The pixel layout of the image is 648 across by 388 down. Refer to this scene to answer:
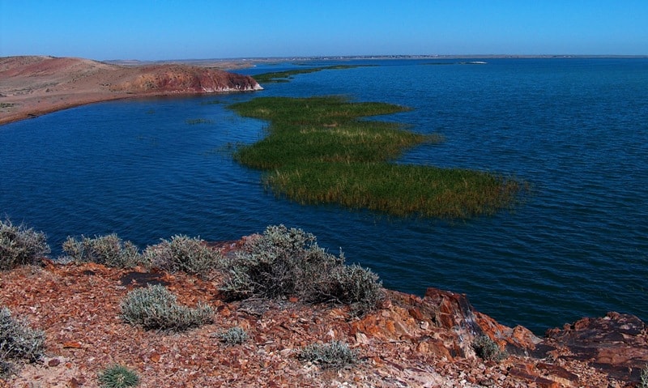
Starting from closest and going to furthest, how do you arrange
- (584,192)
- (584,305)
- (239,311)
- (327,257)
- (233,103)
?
(239,311), (327,257), (584,305), (584,192), (233,103)

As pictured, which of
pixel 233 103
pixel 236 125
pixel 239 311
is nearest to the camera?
pixel 239 311

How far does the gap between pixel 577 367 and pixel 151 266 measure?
1065 cm

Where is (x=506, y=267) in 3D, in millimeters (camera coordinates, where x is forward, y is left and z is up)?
(18562, -6521, -2632)

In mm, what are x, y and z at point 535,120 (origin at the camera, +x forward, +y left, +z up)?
(49312, -20014, 6991)

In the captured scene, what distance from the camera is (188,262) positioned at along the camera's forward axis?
1404cm

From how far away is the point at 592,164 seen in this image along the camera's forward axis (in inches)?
1236

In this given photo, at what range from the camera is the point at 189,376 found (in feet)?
27.9

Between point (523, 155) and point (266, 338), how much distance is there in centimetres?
2888

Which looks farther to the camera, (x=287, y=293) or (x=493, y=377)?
(x=287, y=293)

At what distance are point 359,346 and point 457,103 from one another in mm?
61367

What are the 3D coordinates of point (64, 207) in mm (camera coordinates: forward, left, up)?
(26969, 13466, -714)

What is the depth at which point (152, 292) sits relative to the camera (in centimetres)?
1072

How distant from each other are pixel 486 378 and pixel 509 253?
1125cm

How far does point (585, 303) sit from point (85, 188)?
1059 inches

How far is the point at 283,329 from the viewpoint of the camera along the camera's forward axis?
10.4 meters

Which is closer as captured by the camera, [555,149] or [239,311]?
[239,311]

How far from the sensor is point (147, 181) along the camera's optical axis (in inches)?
1266

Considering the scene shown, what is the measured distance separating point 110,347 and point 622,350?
1047cm

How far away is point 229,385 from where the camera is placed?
8281 mm

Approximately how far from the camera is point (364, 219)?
24031 mm

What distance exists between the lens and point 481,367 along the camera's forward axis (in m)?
9.76

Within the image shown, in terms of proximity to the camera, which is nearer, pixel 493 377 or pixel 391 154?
pixel 493 377
